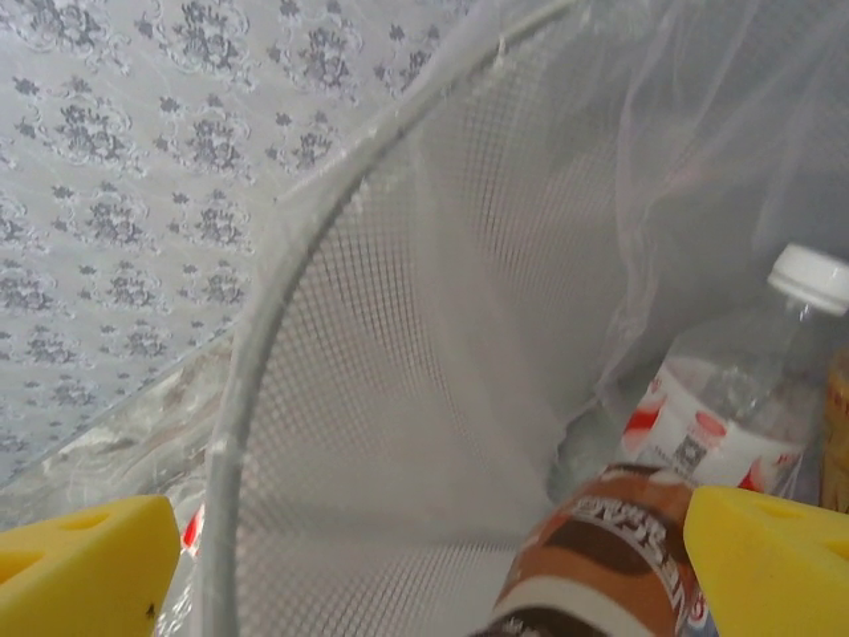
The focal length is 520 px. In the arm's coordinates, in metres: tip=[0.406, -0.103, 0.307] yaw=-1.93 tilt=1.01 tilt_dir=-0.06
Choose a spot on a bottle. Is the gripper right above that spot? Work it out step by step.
Bottle: at (726, 414)
Where the gripper would land: (557, 552)
Gap right in the picture ≈ 0.066 m
Gap up in the picture ≈ 0.055 m
Picture right, in the arm's axes = (cos(yaw), sin(yaw)) = (cos(-1.93), sin(-1.93)) = (-0.352, -0.936)
Picture up, in the arm's axes = (-sin(yaw), cos(yaw)) = (0.936, -0.352)
Move = gap right * picture right + gap up * picture up = 0.066 * (-0.352, -0.936) + 0.055 * (0.936, -0.352) = (0.028, -0.081) m
New position = tip + move = (0.406, -0.103) + (0.028, -0.081) = (0.434, -0.184) m
Distance to move = sqrt(0.028^2 + (-0.081)^2) = 0.086 m
Lined up (within 0.02 m)? 0.086 >= 0.02, so no
